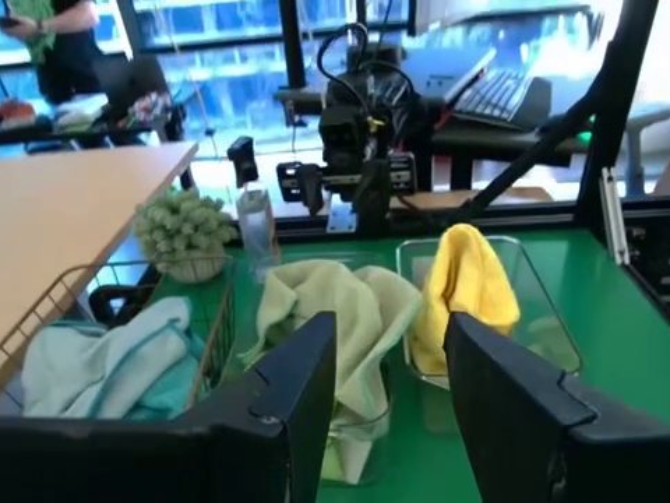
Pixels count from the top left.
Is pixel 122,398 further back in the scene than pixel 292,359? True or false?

true

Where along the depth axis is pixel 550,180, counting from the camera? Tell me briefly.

Approximately 89.8 centimetres.

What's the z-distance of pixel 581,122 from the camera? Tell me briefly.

It's about 66.7 centimetres away.

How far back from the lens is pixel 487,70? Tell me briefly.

Close to 128.6 centimetres.

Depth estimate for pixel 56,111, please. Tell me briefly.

It's roughly 208.7 centimetres from the lens.

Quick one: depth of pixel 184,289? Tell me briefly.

The depth is 70.3 centimetres.

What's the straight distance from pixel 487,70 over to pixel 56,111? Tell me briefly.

190.8 centimetres or so.

